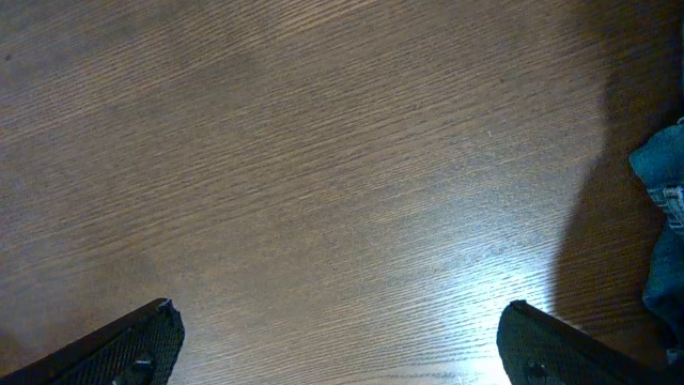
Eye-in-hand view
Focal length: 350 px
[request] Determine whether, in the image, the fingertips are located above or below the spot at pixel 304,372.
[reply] above
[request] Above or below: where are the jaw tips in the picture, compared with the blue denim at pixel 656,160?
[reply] below
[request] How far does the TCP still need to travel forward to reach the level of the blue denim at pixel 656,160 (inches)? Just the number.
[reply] 5.5
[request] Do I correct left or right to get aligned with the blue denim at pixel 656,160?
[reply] right
